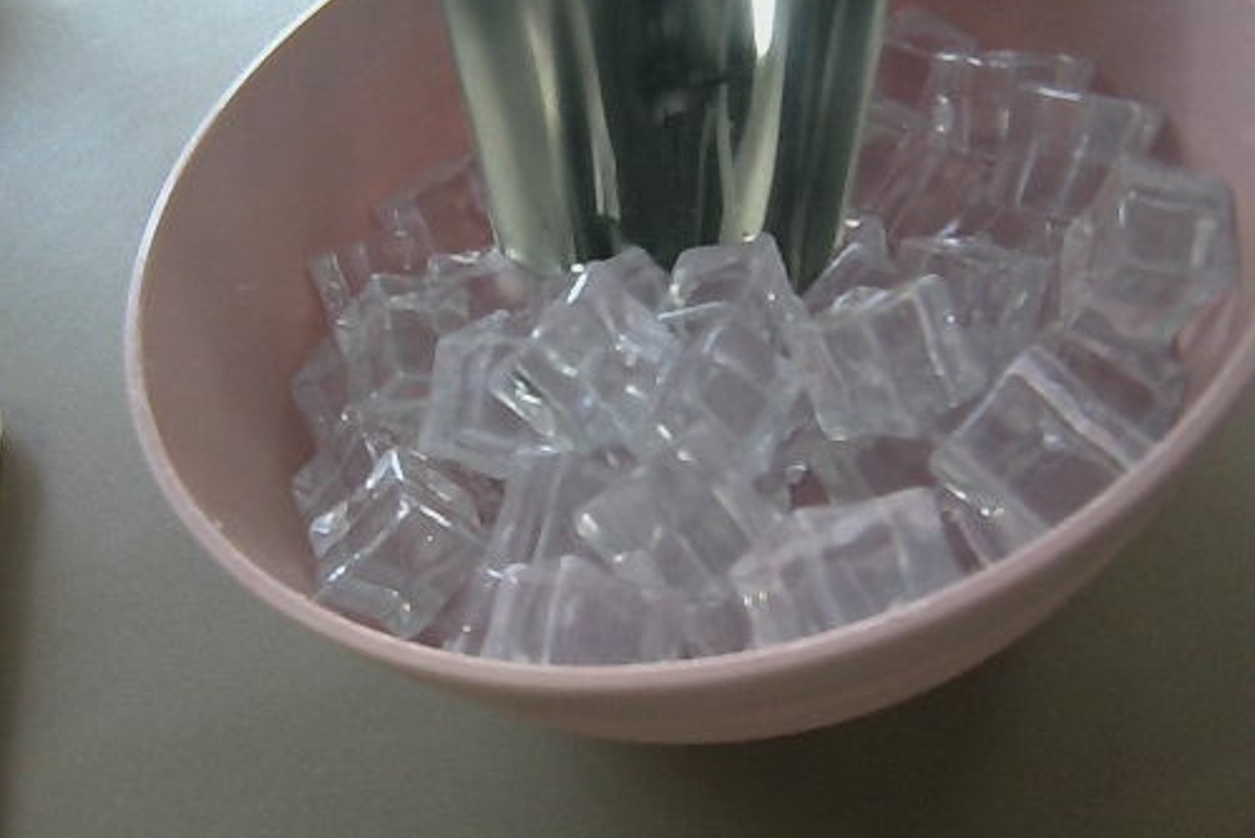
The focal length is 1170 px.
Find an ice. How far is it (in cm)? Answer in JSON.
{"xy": [1148, 257], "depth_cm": 19.0}
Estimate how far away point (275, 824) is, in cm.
25.6
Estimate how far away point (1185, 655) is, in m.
0.225
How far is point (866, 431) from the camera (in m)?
0.186
